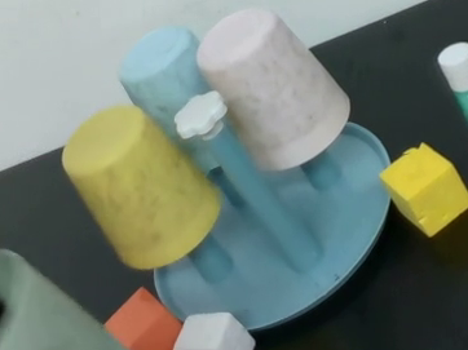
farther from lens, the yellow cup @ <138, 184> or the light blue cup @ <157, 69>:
the light blue cup
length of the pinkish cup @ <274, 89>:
8.7 cm
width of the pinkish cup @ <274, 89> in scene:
5.6 cm
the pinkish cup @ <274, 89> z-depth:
39.7 cm
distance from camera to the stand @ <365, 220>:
42.3 cm
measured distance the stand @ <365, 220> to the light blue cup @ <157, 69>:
14.0 cm
